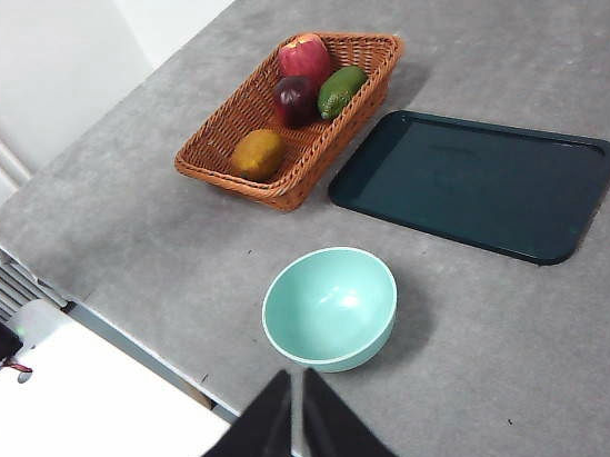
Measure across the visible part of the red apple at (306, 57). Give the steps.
Real span ≈ 7.1 cm
Edges: (282, 49), (332, 67)
Span in pixels = √((332 − 282)² + (67 − 49)²) = 53 px
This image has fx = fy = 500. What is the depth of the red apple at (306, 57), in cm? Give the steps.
Distance from the camera = focal length × real span / span in pixels = 500 × 7.1 / 53 = 67.0 cm
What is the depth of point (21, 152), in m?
1.41
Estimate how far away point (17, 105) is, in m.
1.35
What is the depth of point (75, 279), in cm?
64.3
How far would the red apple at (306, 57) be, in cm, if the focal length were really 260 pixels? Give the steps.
Distance from the camera = focal length × real span / span in pixels = 260 × 7.1 / 53 = 34.8 cm
